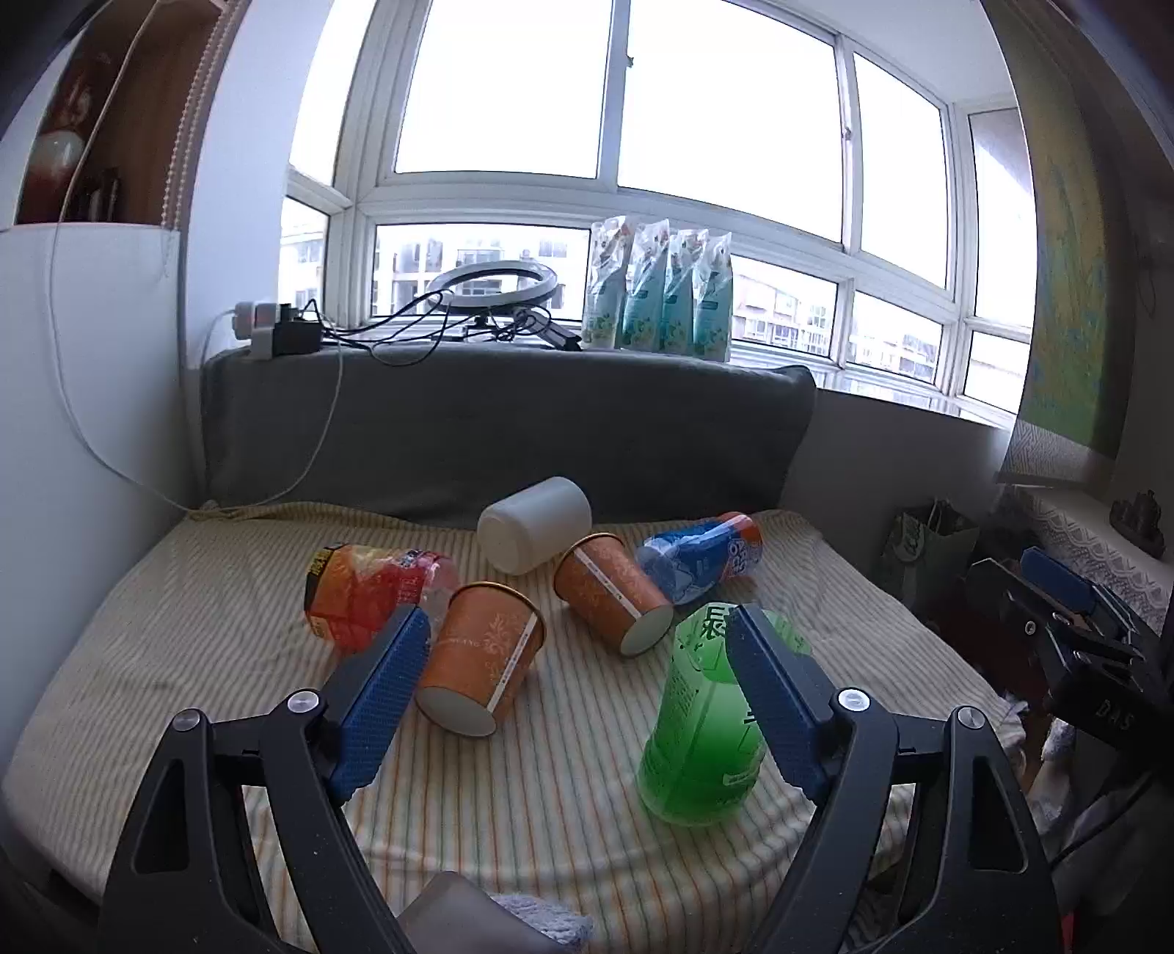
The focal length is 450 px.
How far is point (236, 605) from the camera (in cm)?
30.9
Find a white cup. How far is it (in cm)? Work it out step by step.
Position in the image: (540, 521)
Edges: (482, 551), (587, 499)
Apparent size = √((587 − 482)² + (551 − 499)²) = 117 px
Physical size ≈ 11.2 cm
Distance = focal length × physical size / apparent size = 450 × 11.2 / 117 = 43.1 cm
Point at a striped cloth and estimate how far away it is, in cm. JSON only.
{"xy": [532, 809], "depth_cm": 19.8}
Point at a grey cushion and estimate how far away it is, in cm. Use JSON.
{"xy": [662, 439], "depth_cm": 55.5}
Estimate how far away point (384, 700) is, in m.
0.081
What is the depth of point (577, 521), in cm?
43.4
